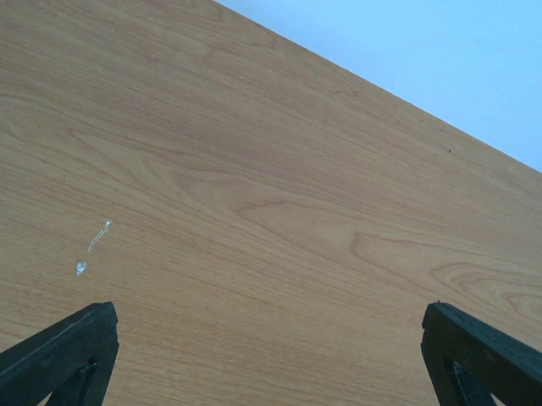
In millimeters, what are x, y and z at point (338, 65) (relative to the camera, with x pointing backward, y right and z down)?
(-376, 80, -159)

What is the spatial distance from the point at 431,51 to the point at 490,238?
0.699ft

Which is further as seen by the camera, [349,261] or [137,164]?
[349,261]

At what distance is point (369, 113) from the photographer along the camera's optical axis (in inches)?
14.38

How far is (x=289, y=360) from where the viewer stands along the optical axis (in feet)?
0.780

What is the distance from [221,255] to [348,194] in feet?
0.448

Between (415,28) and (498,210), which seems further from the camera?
(498,210)

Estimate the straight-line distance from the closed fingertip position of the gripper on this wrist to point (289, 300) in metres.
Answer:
0.164

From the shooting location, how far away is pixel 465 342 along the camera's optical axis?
0.075 metres

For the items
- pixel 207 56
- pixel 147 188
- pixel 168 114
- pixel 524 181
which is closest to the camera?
pixel 147 188

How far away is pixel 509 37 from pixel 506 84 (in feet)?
0.183

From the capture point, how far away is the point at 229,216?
0.858 feet

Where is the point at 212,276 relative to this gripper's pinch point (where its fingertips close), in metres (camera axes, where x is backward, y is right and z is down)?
(-0.145, -0.041, 0.017)

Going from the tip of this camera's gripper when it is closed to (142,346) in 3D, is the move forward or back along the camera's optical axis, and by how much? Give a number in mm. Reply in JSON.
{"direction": "forward", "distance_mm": 113}

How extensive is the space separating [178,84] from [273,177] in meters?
0.117

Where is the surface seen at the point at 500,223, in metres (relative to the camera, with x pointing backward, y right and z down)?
(-0.379, 0.269, 0.022)

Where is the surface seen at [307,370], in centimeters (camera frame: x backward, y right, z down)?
(-24.0, 2.9, 12.1)

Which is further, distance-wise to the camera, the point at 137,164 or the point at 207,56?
the point at 207,56

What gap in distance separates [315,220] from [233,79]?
6.04 inches

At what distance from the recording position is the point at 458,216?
35.7 centimetres

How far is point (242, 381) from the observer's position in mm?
222

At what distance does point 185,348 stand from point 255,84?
0.788ft

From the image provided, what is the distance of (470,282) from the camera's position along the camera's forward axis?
1.079ft

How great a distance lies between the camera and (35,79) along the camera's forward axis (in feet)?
0.807

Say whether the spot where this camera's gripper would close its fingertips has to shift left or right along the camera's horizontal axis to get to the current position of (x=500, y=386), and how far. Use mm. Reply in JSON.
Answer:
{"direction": "right", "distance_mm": 45}

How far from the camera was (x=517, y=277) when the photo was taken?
35.6 cm

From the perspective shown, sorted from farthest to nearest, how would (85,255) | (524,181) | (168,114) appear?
1. (524,181)
2. (168,114)
3. (85,255)
